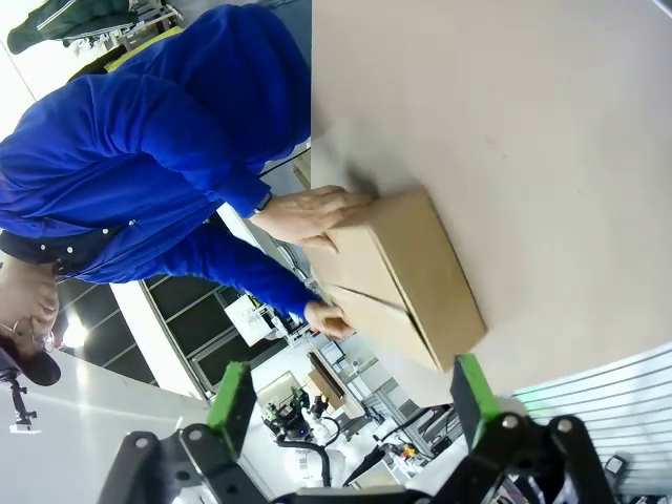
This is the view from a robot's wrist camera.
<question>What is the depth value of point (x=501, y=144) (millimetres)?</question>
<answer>Approximately 347 millimetres.</answer>
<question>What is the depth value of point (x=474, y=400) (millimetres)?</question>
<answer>Approximately 109 millimetres.</answer>
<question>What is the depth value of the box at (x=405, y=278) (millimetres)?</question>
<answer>Approximately 493 millimetres.</answer>
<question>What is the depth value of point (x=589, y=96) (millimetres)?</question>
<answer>Approximately 234 millimetres.</answer>
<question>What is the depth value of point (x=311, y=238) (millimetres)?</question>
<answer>Approximately 602 millimetres.</answer>
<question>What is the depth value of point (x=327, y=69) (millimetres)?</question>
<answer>Approximately 524 millimetres.</answer>
